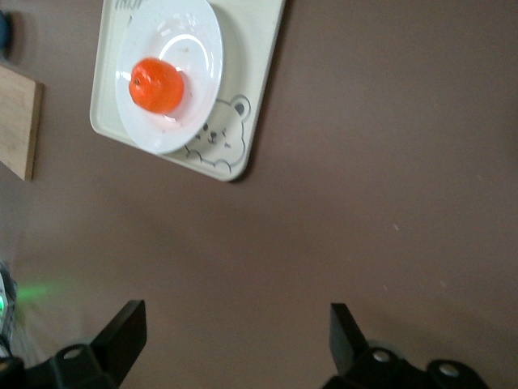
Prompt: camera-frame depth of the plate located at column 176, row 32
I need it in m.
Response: 0.435 m or so.

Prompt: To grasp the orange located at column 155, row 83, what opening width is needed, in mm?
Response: Probably around 70 mm.

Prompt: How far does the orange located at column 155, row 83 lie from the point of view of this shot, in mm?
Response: Its depth is about 407 mm.

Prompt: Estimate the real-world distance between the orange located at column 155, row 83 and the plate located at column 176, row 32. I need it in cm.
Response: Estimated: 8.9 cm.

